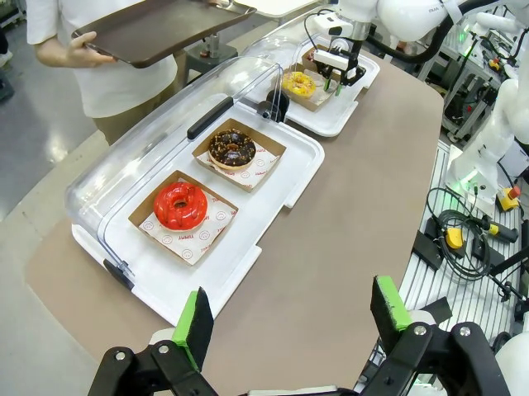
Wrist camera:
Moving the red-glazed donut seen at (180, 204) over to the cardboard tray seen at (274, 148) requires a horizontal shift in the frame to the right.
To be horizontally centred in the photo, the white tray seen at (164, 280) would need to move right.
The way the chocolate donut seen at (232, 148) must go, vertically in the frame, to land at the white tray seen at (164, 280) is down.
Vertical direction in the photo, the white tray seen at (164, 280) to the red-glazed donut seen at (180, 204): up.
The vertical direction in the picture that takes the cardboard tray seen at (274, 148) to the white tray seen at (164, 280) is down.
